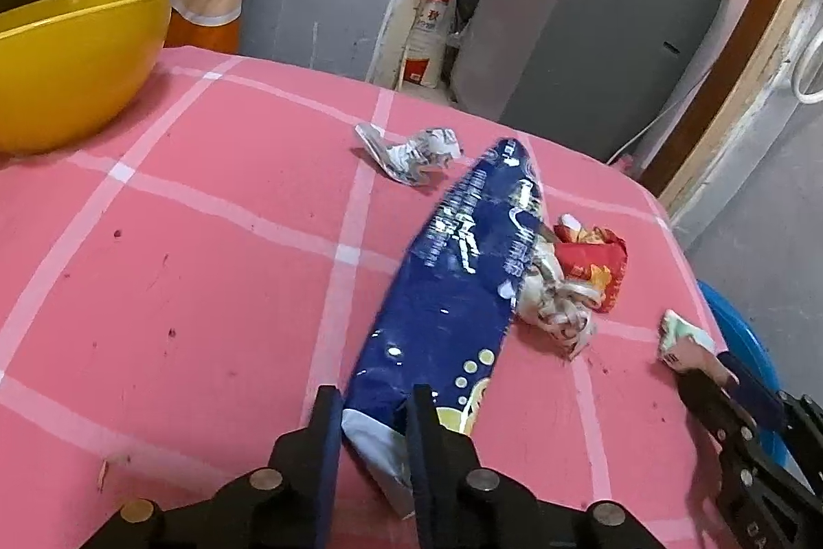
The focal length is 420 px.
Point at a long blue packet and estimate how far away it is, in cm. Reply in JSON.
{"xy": [441, 322], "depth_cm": 13.8}
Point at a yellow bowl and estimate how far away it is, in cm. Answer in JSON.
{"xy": [44, 96], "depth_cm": 12.2}
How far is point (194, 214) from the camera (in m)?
0.157
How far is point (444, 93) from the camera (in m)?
1.450
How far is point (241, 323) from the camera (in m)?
0.136
